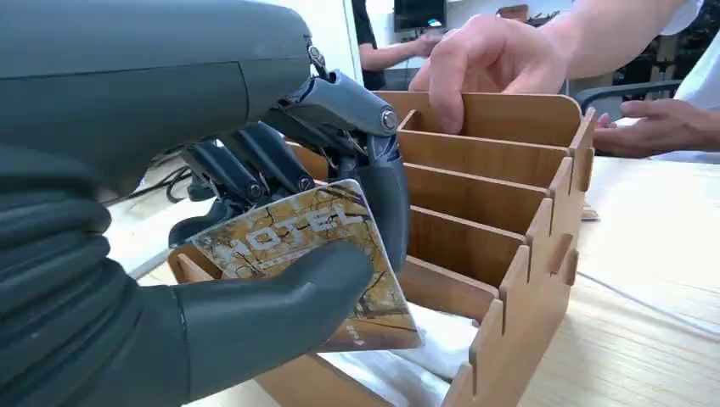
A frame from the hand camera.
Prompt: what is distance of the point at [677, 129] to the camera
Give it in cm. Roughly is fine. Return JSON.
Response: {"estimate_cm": 49}

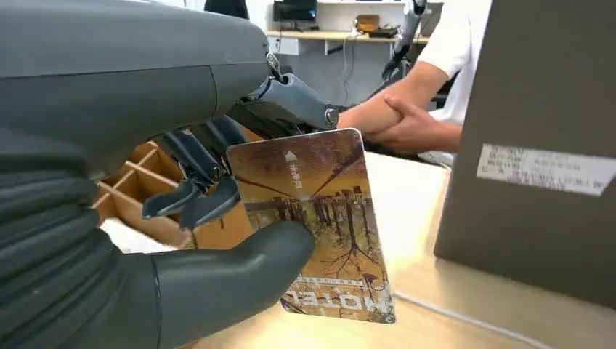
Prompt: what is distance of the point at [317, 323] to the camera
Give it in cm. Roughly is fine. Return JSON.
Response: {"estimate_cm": 26}

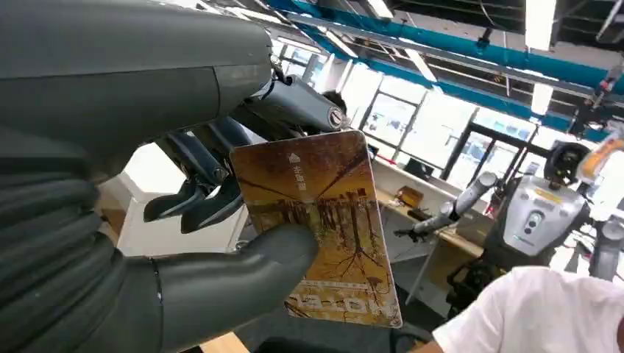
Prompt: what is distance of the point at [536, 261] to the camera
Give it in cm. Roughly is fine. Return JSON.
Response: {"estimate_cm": 155}

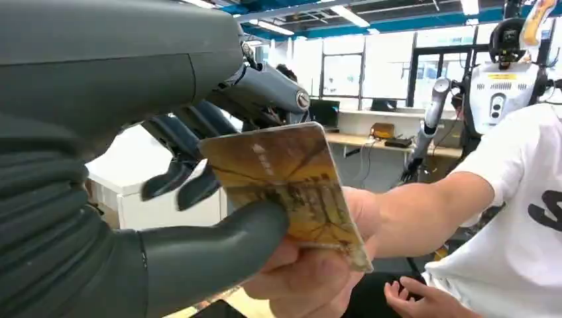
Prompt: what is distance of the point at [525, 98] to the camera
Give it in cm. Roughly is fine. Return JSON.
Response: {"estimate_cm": 141}

